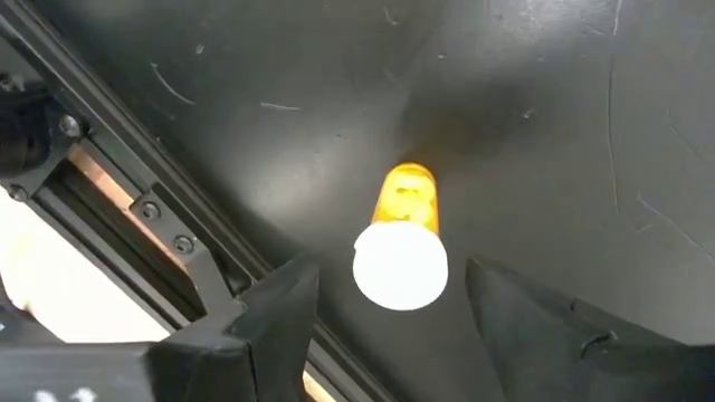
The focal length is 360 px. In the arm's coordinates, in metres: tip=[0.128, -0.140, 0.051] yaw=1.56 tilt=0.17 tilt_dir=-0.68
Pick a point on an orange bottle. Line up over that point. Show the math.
Orange bottle: at (404, 236)
Where the gripper would land: (394, 267)
Offset right in the picture ≈ 0.003 m
Offset up in the picture ≈ 0.010 m
Picture right, in the arm's axes = (cos(yaw), sin(yaw)) = (cos(1.56), sin(1.56)) = (0.011, 1.000)
Picture up, in the arm's axes = (-sin(yaw), cos(yaw)) = (-1.000, 0.011)
Move = offset right × picture right + offset up × picture up = 0.003 × (0.011, 1.000) + 0.010 × (-1.000, 0.011) = (-0.010, 0.003) m
New position = tip + move = (0.128, -0.140) + (-0.010, 0.003) = (0.118, -0.137) m
Length of the move = √((-0.010)² + 0.003²) = 0.010 m
Lined up before moving (within 0.02 m)? 0.010 < 0.02, so yes
